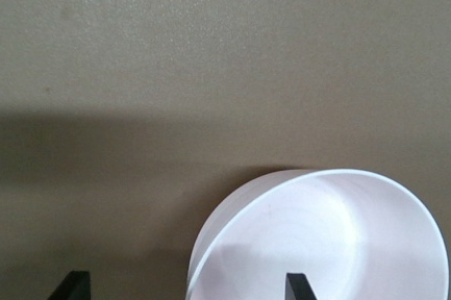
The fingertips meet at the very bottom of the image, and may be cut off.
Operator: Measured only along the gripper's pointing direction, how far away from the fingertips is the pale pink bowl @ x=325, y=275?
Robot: 4.7 cm
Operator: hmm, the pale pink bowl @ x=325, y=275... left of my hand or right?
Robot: Right
